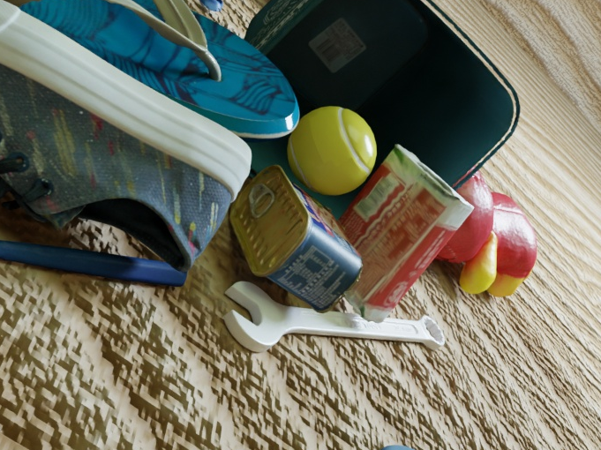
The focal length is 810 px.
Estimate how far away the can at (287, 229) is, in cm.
55.4
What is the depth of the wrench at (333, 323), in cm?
59.7
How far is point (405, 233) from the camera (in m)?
0.589
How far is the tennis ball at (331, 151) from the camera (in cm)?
59.3
